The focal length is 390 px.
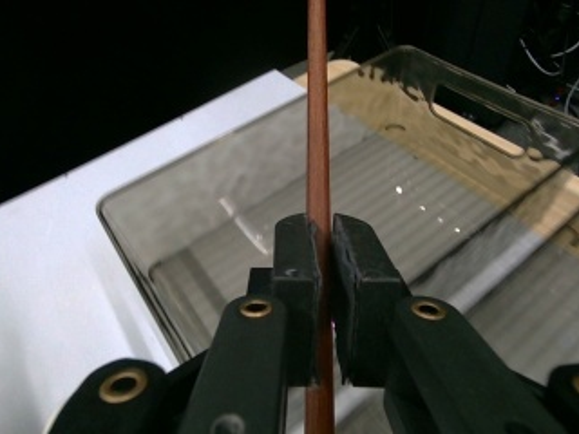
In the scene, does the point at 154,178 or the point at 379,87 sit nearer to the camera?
the point at 154,178

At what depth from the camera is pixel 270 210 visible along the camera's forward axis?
0.31 m

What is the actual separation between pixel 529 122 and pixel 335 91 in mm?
132

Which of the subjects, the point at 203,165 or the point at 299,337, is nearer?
the point at 299,337

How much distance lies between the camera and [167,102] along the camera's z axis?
490mm

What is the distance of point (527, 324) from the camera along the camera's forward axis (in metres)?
0.24

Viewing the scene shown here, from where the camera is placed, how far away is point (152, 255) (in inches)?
11.16

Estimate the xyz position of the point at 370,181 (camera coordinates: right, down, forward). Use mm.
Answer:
(65, -29, 322)

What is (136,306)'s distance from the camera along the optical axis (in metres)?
0.27

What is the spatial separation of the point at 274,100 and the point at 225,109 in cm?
5.2

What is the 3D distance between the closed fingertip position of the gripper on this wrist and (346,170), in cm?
22.8

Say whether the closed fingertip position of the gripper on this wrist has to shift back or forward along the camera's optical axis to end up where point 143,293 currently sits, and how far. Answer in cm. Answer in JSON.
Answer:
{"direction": "forward", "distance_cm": 7.6}

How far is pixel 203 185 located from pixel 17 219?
189 mm

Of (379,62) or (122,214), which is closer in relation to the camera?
(122,214)

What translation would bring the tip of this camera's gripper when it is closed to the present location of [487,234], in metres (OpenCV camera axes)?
(0.096, 0.002, 0.091)

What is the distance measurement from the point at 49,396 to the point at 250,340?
24.2 centimetres

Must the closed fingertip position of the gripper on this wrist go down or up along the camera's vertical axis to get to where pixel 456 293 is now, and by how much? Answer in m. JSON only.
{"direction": "down", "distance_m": 0.042}

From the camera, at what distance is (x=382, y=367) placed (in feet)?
0.25

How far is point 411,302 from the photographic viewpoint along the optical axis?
0.07 m

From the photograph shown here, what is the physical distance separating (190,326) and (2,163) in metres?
0.29

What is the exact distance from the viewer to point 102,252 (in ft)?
0.99

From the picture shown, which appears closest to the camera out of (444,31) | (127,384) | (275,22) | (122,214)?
(127,384)

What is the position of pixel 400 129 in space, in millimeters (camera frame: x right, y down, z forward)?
(101, -80, 361)

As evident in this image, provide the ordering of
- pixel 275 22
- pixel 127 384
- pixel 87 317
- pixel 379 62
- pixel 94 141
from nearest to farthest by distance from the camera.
pixel 127 384, pixel 87 317, pixel 379 62, pixel 94 141, pixel 275 22

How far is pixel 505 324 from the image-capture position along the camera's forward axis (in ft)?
0.78

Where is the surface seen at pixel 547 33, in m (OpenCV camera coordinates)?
(0.837, -0.598, 1.290)

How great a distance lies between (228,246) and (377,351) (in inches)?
8.96
